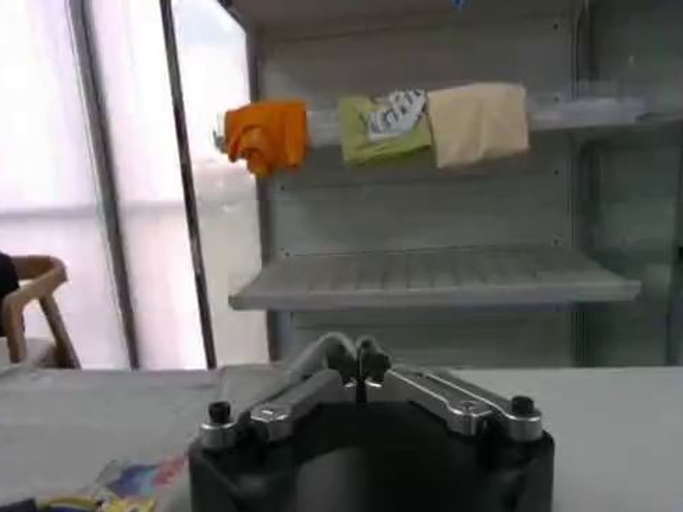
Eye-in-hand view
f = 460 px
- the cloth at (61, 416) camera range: 0.4 metres
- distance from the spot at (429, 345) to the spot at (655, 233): 0.7 metres
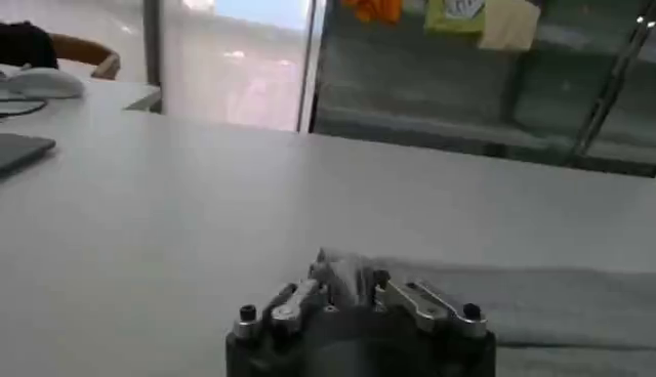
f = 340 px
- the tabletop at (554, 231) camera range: 0.4 metres
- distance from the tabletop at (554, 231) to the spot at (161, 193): 0.4 metres
